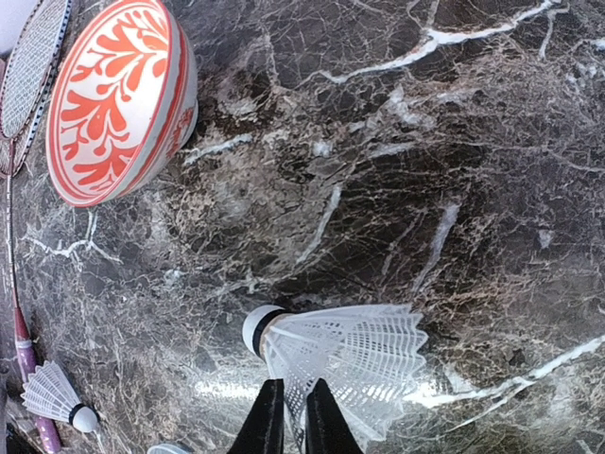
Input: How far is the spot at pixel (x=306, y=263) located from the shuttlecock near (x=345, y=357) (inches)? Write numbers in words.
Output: two inches
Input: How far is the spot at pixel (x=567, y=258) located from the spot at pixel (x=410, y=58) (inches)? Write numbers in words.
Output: five inches
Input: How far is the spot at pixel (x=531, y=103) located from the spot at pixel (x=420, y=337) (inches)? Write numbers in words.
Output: five inches
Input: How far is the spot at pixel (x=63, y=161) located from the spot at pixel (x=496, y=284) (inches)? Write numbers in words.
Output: nine inches
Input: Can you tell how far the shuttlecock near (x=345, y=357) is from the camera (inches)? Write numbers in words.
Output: six inches
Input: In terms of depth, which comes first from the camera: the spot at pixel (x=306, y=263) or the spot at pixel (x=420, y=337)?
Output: the spot at pixel (x=420, y=337)
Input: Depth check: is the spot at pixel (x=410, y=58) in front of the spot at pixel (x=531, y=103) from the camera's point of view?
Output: no
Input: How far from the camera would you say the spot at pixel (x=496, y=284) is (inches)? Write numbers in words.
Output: five inches
